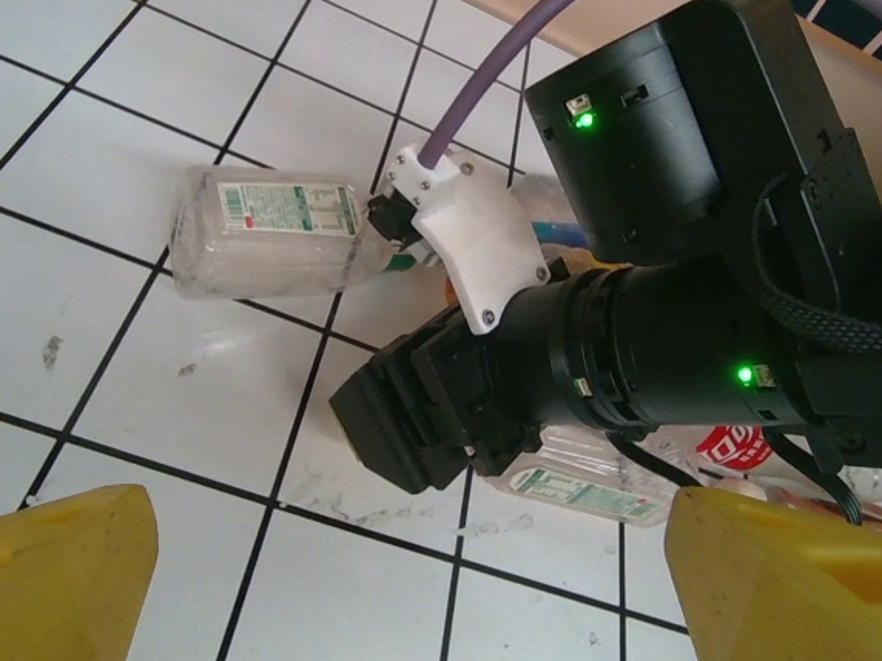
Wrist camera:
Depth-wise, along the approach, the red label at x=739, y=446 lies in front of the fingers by 20.9 centimeters.
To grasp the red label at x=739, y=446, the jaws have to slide right.
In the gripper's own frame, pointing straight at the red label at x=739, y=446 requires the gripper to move down.
